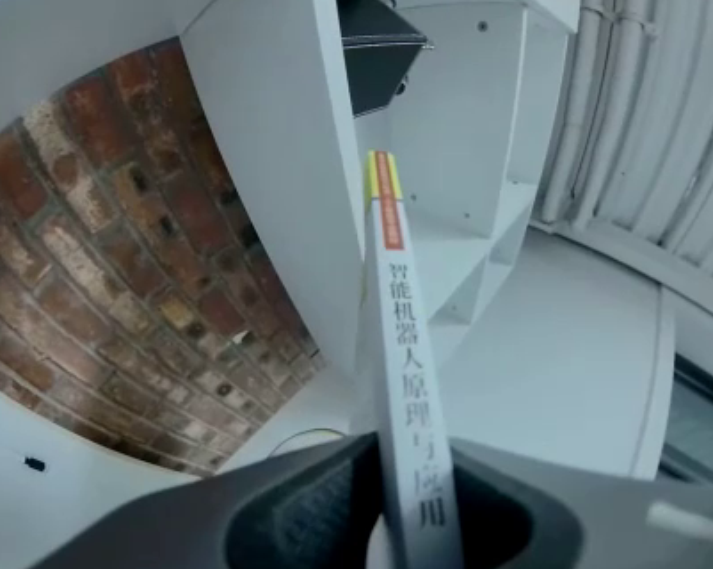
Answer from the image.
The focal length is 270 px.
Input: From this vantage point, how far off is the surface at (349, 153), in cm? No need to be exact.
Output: ~17 cm
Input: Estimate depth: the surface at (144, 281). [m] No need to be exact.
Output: ~0.36 m
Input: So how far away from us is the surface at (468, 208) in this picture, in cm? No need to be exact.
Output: ~48 cm
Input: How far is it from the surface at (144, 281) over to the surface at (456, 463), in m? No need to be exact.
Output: ~0.46 m
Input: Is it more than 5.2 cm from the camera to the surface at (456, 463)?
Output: yes
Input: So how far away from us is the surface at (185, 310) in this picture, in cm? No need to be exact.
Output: ~43 cm
